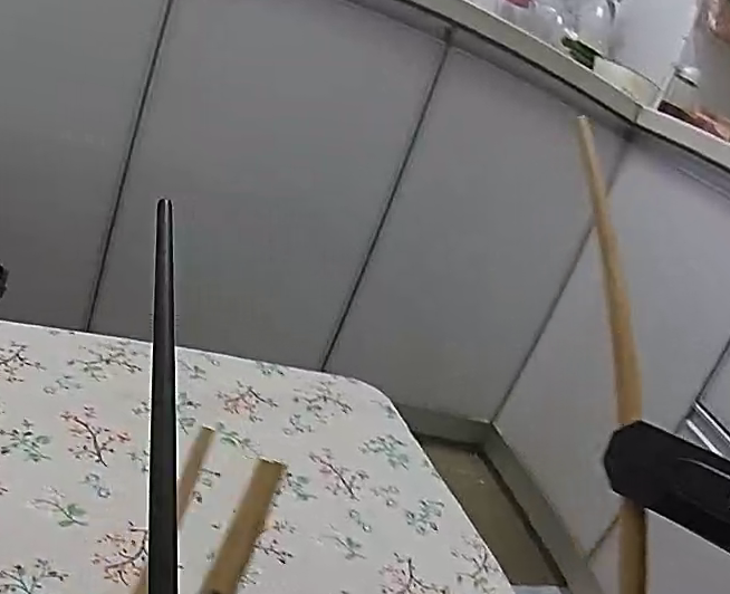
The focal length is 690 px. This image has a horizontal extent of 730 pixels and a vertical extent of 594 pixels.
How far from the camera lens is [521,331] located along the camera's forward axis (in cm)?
129.1

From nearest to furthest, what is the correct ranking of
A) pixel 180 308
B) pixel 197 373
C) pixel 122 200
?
pixel 197 373 < pixel 122 200 < pixel 180 308

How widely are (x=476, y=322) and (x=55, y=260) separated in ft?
2.377

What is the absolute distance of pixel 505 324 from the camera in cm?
127.2

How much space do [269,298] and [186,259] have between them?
0.491ft

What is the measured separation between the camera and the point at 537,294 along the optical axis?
1.266 metres

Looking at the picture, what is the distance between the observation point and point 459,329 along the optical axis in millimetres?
1241

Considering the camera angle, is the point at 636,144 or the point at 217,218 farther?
the point at 636,144

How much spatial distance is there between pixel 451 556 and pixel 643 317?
72.1 centimetres

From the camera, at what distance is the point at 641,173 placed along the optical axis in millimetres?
1154

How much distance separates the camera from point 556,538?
115.0 centimetres

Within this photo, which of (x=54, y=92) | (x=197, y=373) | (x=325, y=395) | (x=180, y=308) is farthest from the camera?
(x=180, y=308)

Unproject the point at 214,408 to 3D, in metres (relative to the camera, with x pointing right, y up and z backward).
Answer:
(-0.124, -0.092, -0.557)

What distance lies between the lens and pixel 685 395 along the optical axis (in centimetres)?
97.7

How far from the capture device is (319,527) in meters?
0.479

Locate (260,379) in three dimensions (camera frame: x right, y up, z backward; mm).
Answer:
(-96, -76, -629)

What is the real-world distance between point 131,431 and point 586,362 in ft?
2.975

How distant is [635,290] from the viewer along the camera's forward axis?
44.04 inches

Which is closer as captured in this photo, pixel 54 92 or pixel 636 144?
pixel 54 92

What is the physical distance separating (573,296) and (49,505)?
1061 millimetres

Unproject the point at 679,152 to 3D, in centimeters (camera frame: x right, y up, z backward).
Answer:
(54.6, 26.7, -107.8)

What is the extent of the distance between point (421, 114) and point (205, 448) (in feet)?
2.310

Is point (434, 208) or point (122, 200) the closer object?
point (122, 200)
